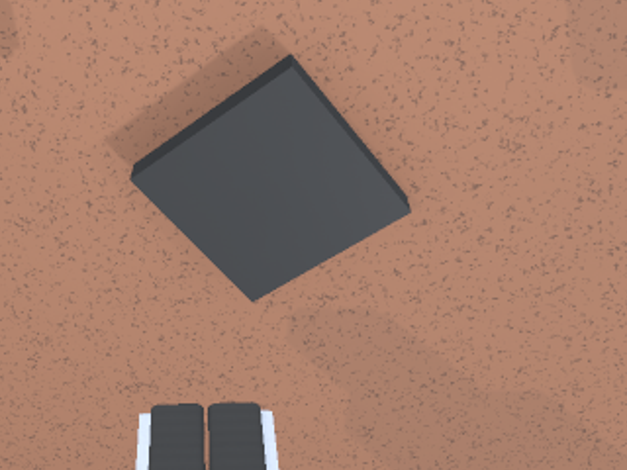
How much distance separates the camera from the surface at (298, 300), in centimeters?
21.1 cm
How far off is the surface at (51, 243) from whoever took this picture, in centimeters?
19.5 cm
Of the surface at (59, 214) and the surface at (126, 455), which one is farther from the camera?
the surface at (126, 455)
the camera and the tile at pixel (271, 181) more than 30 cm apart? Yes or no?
no
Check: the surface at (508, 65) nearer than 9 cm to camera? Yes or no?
no
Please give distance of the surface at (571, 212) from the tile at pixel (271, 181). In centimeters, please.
7.5 cm
